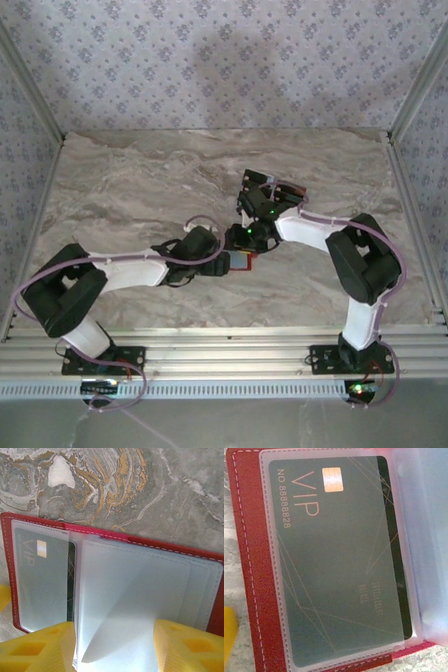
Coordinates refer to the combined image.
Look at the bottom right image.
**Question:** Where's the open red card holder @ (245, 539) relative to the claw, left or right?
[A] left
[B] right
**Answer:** [A]

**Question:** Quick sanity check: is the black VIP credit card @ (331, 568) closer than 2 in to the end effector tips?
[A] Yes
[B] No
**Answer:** [A]

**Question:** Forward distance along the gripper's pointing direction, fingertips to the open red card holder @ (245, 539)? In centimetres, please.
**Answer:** 1.1 cm

